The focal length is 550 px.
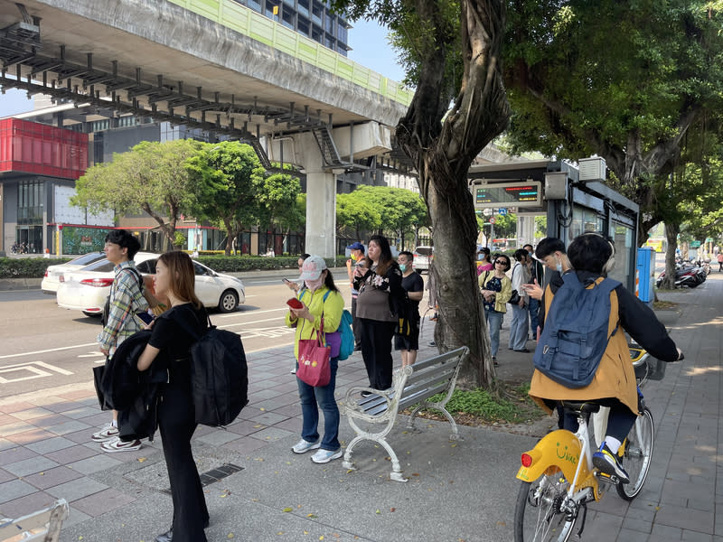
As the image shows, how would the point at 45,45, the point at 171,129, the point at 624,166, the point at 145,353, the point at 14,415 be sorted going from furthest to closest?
the point at 171,129
the point at 45,45
the point at 624,166
the point at 14,415
the point at 145,353

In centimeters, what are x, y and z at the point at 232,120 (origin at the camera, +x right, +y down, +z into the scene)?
(-632, -738, 2709)

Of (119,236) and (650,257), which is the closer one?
(119,236)

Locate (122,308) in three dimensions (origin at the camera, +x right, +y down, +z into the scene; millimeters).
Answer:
(-1951, 306, 4508)

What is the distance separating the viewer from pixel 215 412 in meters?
2.96

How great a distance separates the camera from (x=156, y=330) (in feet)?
9.40

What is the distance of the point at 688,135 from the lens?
15.6 metres

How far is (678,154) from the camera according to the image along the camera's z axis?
1547 cm

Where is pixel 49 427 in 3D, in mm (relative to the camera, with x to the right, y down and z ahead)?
(-2971, 1492, 5254)

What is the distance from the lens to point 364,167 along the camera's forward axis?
1191 inches

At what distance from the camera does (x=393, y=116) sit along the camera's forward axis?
30.3 meters

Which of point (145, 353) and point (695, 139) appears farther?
point (695, 139)

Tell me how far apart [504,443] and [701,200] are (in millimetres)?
20715

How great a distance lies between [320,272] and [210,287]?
32.0ft

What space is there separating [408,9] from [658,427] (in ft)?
19.3

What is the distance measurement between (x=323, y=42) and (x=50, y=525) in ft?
238

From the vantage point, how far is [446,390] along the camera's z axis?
511cm

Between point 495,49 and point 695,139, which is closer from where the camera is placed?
point 495,49

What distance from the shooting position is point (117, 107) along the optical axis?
21656mm

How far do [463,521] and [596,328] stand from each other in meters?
1.51

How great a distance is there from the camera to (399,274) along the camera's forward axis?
20.0ft

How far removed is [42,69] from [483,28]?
1855 cm

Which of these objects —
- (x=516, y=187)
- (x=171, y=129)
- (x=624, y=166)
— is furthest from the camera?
(x=171, y=129)
